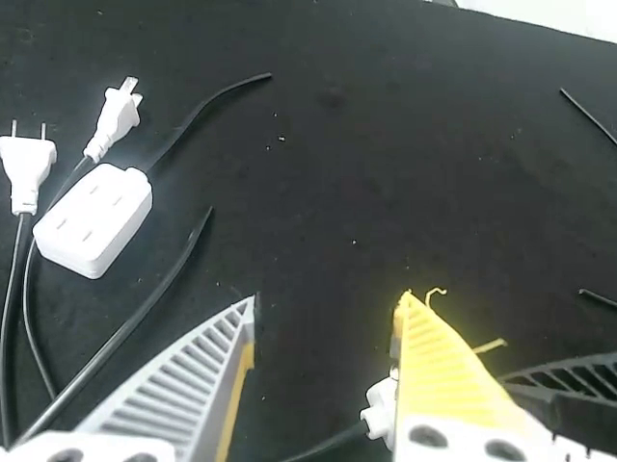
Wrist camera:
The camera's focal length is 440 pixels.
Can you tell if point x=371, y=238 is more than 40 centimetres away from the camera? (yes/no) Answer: No
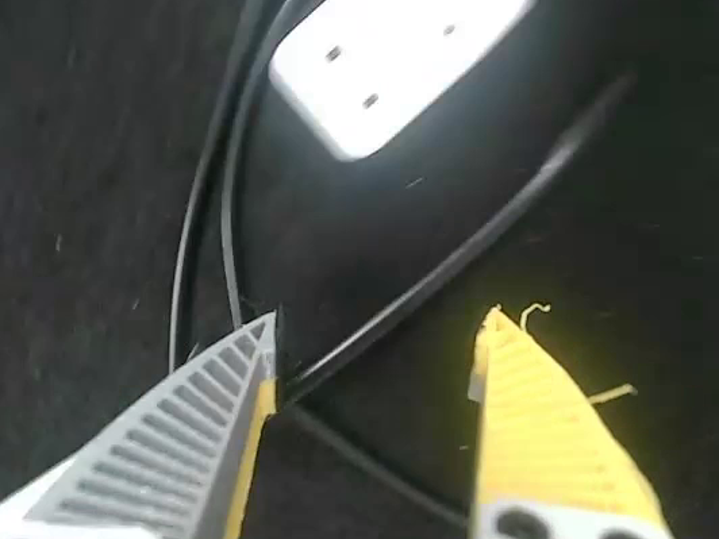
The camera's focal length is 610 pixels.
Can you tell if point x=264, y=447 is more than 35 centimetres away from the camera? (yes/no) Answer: No
